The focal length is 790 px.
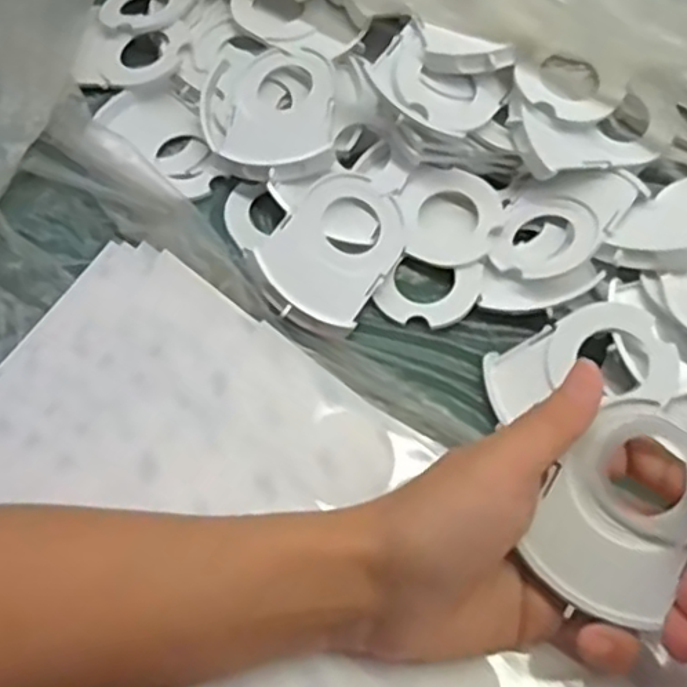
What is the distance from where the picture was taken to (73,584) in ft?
0.890

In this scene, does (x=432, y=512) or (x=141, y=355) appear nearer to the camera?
(x=432, y=512)

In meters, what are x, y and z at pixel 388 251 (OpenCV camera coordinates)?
(0.021, -0.046, 0.382)

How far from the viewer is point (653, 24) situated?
336mm

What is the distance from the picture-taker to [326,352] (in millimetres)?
371

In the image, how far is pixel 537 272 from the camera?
1.212 ft

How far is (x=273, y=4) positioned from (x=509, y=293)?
21.3cm

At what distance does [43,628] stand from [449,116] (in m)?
0.274

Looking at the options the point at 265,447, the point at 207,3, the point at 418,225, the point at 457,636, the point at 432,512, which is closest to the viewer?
the point at 432,512

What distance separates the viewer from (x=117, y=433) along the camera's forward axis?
0.345m

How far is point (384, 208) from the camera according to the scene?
0.388 metres

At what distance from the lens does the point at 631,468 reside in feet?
1.007

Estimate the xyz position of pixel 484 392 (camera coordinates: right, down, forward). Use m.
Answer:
(0.063, 0.020, 0.362)

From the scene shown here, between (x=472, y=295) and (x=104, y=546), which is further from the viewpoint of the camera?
(x=472, y=295)

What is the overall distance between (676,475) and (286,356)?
16.5 centimetres

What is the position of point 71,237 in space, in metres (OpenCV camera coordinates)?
(-0.138, -0.054, 0.393)

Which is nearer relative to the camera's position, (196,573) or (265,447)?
(196,573)

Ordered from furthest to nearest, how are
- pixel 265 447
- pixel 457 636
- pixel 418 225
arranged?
pixel 418 225, pixel 265 447, pixel 457 636

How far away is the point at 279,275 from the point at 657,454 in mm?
174

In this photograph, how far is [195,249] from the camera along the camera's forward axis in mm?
376

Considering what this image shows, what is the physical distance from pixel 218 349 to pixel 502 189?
168mm

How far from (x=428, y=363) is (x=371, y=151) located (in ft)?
0.379

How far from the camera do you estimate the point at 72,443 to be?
34.3 cm
